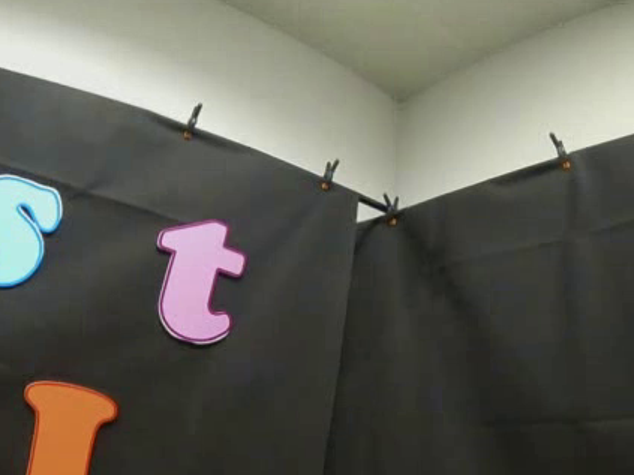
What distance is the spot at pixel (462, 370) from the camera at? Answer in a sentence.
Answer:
The range from the camera to the spot at pixel (462, 370) is 38.2 inches.
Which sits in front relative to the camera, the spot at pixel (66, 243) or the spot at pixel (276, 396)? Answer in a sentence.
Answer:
Between the spot at pixel (66, 243) and the spot at pixel (276, 396), the one that comes first in depth is the spot at pixel (66, 243).
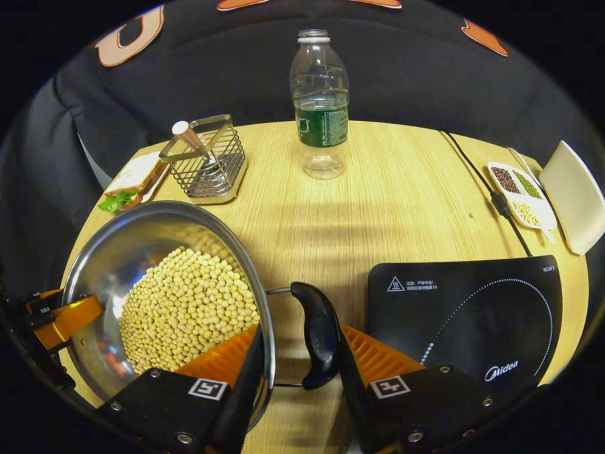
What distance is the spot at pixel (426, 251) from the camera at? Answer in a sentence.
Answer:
The range from the camera to the spot at pixel (426, 251) is 8.0 inches.
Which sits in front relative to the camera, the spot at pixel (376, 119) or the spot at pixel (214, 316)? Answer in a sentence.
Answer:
Between the spot at pixel (376, 119) and the spot at pixel (214, 316), the one that comes first in depth is the spot at pixel (214, 316).
